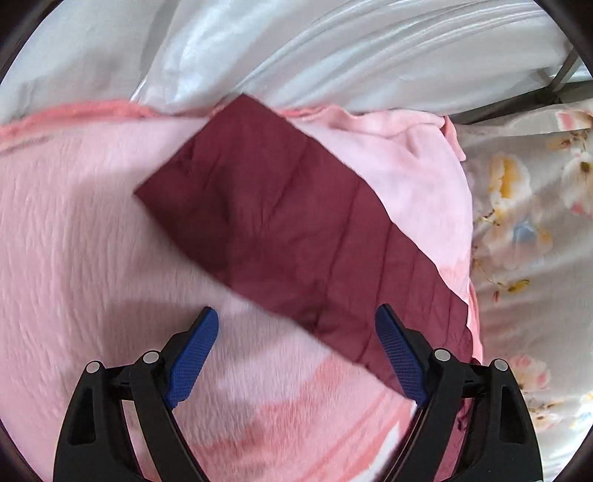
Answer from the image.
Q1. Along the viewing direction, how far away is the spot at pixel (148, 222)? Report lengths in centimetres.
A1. 10.7

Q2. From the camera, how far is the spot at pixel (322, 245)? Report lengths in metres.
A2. 0.165

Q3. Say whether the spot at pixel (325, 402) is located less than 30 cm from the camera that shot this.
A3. yes

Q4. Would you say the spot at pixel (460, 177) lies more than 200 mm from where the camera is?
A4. yes

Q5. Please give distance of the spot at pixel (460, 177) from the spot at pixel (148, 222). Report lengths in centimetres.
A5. 46.2

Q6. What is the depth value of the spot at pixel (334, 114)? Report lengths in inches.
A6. 9.3

